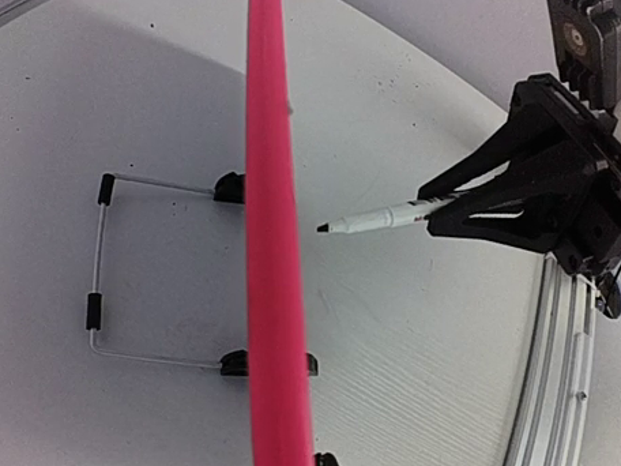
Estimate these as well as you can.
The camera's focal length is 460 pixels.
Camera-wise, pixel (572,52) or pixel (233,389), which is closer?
It's pixel (572,52).
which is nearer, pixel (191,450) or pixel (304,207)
Going with pixel (191,450).
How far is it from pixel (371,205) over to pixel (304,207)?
approx 3.0 inches
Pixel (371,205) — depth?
Roughly 18.5 inches.
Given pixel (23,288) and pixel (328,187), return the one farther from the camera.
Farther: pixel (328,187)
